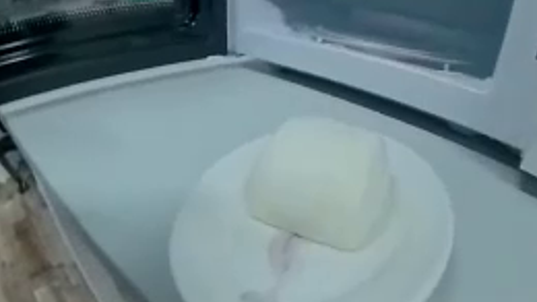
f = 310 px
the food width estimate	5.9 centimeters
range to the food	12.2 centimeters
